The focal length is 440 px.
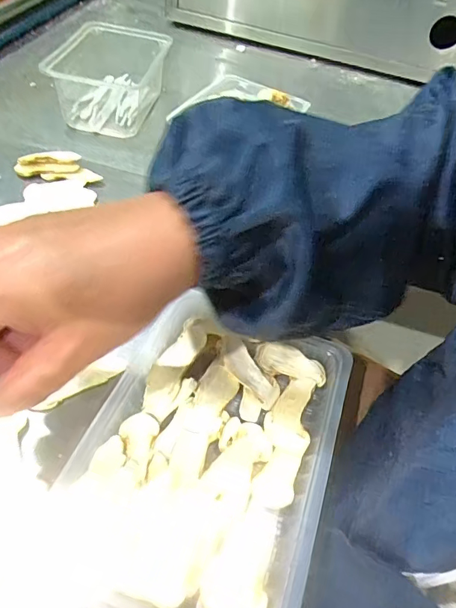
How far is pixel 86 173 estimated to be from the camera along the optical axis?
45.7cm

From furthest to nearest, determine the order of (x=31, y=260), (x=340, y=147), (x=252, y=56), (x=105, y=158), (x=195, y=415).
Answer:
(x=252, y=56)
(x=105, y=158)
(x=195, y=415)
(x=340, y=147)
(x=31, y=260)

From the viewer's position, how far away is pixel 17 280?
0.180 m

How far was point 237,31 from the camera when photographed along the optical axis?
0.765 metres

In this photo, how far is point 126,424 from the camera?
286 mm

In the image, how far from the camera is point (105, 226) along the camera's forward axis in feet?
0.648

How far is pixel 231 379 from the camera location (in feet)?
1.045

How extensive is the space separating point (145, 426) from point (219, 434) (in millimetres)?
49

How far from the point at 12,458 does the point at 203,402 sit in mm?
123

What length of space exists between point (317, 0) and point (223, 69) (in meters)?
0.230

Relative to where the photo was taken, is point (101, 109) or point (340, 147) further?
point (101, 109)

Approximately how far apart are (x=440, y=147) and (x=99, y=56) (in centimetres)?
49.4

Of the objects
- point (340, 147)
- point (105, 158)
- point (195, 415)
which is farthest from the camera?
point (105, 158)

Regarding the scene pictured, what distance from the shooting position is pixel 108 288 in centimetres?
18.9

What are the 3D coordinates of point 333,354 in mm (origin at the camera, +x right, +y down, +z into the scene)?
(79, 38, 333)

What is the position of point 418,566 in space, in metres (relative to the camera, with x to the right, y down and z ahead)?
(0.079, 0.109, 0.183)

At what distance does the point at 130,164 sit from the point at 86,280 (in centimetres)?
35.6

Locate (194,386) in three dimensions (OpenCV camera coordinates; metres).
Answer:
(-0.024, 0.058, 0.309)

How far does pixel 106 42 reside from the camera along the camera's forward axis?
569 mm

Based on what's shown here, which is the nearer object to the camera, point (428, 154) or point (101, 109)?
point (428, 154)

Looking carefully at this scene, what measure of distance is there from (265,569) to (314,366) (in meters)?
0.140

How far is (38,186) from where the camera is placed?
43.5 cm

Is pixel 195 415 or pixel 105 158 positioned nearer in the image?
pixel 195 415
